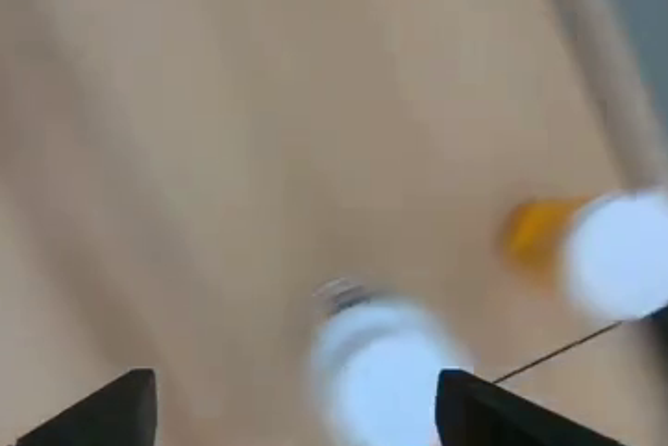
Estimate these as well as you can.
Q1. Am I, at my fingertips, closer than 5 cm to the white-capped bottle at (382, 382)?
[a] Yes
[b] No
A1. b

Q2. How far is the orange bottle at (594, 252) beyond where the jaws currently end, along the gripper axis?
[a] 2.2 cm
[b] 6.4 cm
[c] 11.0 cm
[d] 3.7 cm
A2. c

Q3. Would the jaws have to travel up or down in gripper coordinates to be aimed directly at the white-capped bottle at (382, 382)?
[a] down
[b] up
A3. a

